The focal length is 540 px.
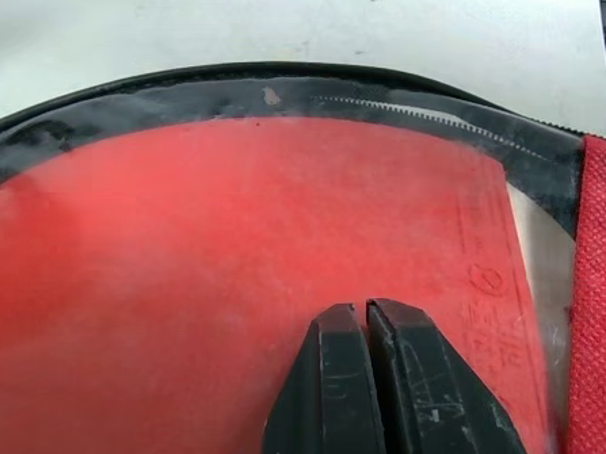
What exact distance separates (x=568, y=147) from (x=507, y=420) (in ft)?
0.293

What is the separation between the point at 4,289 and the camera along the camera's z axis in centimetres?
11.6

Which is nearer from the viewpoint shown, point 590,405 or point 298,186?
point 590,405

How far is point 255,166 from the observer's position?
0.136m

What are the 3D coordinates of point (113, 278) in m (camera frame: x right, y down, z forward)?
(-0.041, 0.011, 0.116)

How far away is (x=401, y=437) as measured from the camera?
0.204 feet

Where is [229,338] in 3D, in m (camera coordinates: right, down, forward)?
(-0.015, 0.023, 0.107)

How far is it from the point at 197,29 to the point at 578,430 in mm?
183

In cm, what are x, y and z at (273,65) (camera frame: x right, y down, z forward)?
(-0.9, -4.7, 15.8)

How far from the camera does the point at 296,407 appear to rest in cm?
6.9

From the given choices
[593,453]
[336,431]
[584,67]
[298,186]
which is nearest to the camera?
[336,431]

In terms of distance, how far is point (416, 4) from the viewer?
0.695ft

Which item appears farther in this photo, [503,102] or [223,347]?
[503,102]

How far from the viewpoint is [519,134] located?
138 mm

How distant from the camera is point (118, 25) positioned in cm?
21.2

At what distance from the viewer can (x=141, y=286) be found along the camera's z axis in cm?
11.4

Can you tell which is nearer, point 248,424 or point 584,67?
point 248,424

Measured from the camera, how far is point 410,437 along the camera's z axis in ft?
0.201

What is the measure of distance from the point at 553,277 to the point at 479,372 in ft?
0.100

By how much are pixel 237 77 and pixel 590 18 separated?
0.144 metres

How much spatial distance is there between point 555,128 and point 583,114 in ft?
0.143

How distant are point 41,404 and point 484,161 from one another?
0.114 m

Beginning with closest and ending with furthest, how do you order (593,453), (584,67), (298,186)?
(593,453) < (298,186) < (584,67)
